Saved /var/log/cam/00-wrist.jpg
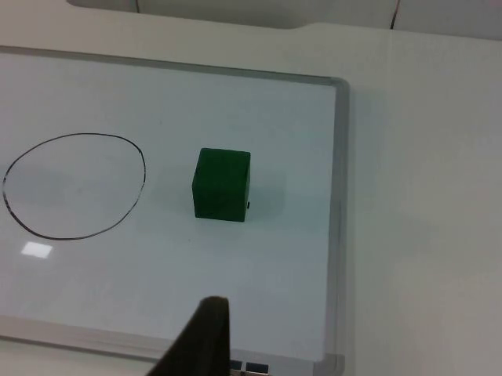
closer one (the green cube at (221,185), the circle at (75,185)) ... the green cube
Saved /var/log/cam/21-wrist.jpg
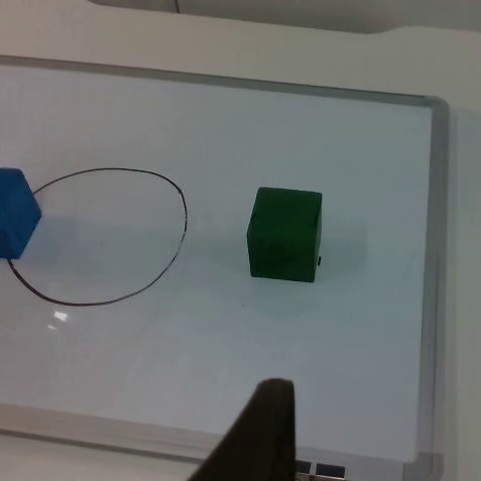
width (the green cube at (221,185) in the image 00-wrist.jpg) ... 0.051 m
